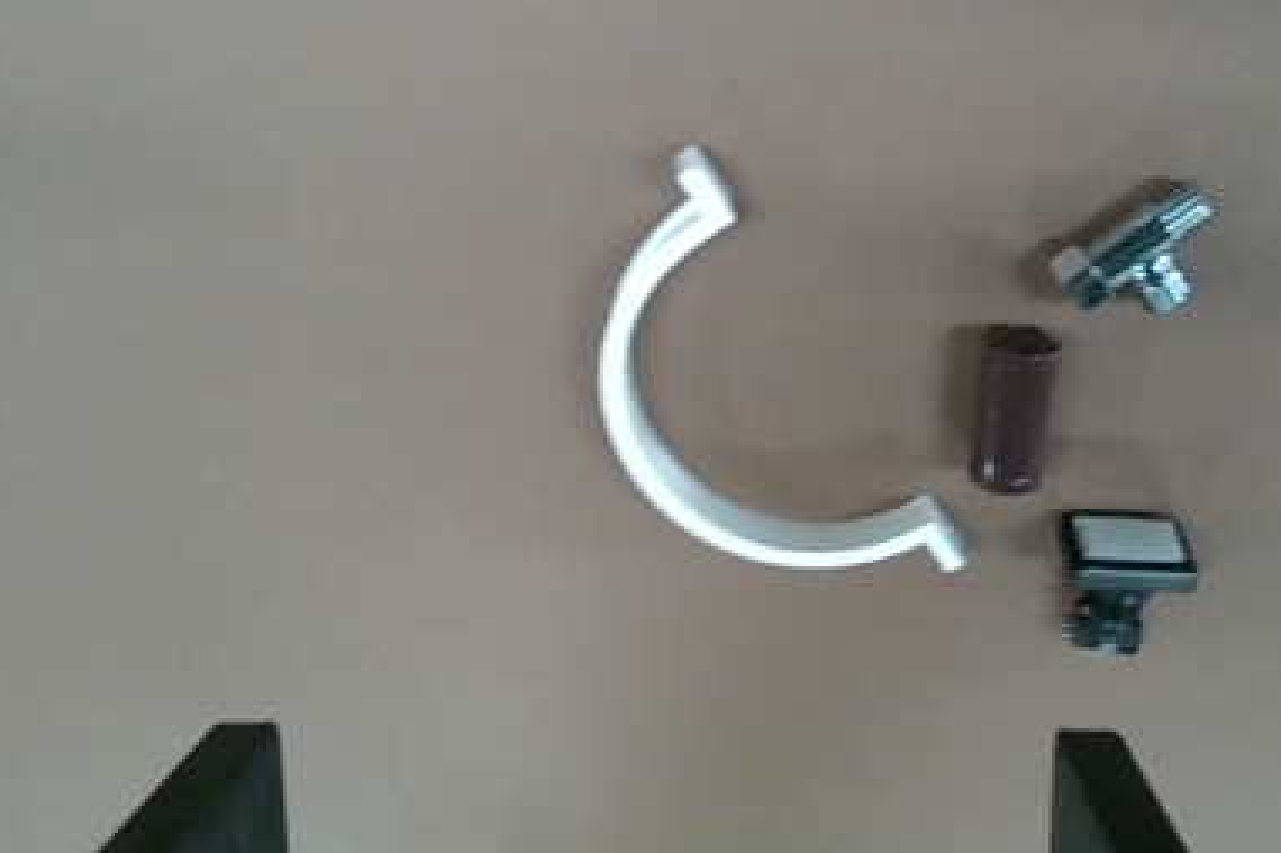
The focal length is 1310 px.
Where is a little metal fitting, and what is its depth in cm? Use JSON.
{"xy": [1124, 257], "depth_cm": 48.0}
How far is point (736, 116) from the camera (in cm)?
47.9
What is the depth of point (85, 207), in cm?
49.6
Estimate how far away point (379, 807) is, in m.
0.607
